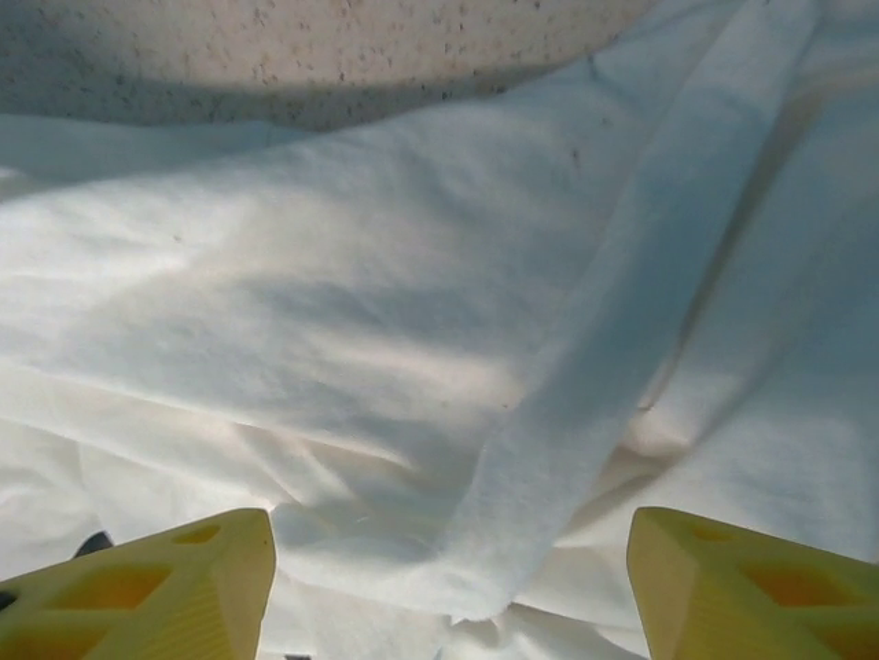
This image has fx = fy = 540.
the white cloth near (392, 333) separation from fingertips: 0.08m
